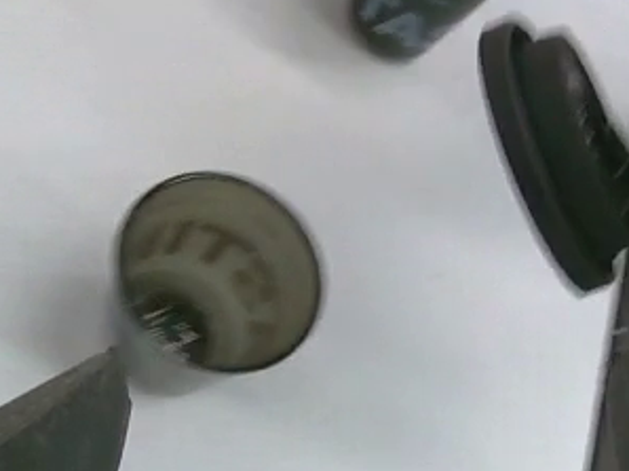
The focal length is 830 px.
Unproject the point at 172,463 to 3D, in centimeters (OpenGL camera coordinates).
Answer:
(-6.7, -10.8, -39.2)

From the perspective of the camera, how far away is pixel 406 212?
0.52m

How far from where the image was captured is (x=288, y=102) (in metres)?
0.51

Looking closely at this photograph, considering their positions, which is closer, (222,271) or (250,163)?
(222,271)

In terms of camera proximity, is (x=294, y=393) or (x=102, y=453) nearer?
(x=102, y=453)

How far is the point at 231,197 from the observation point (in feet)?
1.21

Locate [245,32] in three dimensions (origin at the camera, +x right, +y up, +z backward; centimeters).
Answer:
(-4.1, 12.5, -52.0)

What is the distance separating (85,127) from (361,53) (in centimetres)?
19.7

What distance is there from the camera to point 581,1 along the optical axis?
0.69 metres

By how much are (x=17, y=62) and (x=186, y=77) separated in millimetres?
91

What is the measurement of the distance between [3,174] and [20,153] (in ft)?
0.05

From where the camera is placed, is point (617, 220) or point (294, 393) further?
point (294, 393)

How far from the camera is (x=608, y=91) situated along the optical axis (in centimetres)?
65.5

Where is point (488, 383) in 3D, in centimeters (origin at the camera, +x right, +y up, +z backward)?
(10.5, -8.9, -48.7)

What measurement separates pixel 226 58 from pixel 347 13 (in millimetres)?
104

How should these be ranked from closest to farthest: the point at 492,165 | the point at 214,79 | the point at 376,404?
the point at 376,404 → the point at 214,79 → the point at 492,165

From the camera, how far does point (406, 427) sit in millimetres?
451

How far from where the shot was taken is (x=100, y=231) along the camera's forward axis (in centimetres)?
42.7

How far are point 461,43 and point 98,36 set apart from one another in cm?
26.2

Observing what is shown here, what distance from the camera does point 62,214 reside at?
1.384 ft

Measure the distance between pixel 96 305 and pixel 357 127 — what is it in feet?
0.67

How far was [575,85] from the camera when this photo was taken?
233 mm

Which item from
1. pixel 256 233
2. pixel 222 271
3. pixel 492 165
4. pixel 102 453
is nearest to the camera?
pixel 102 453
